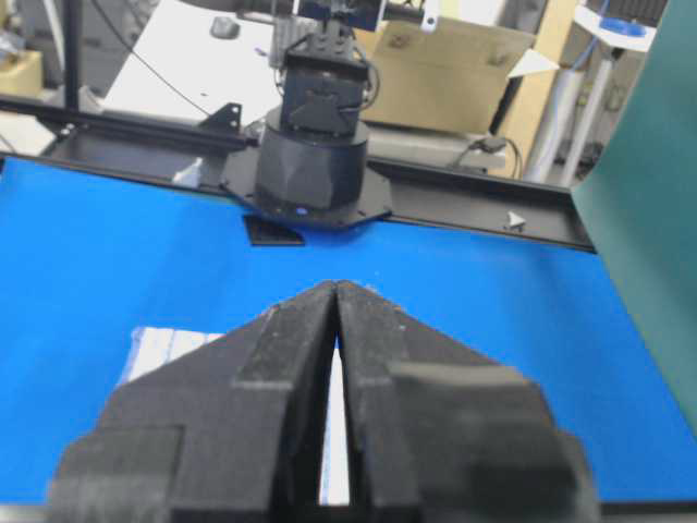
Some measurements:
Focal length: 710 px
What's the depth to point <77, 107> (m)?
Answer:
It's roughly 0.950 metres from the lens.
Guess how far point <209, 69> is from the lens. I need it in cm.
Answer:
123.4 centimetres from the camera.
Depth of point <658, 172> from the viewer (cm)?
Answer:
61.2 centimetres or so.
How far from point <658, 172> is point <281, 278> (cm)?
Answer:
It comes to 35.3 centimetres.
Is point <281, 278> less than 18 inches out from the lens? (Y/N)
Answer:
N
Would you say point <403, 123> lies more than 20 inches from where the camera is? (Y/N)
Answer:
Y
